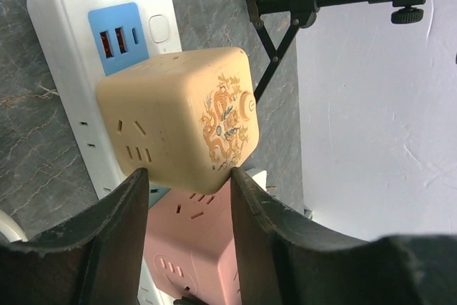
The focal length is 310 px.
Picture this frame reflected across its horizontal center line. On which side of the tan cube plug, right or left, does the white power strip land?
Left
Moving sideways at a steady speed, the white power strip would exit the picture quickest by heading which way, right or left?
Left
